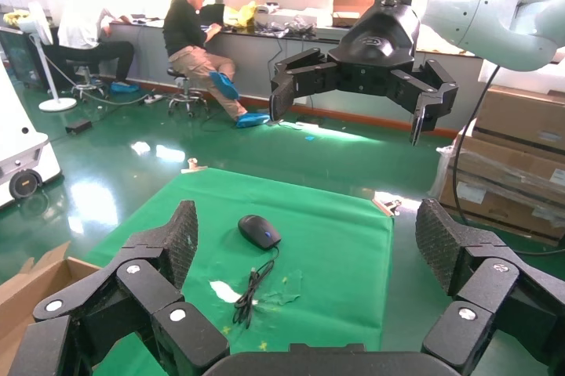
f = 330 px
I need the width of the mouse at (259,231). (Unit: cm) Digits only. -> 5.5
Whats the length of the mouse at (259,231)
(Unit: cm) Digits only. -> 8.5
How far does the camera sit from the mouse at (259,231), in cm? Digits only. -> 65.6
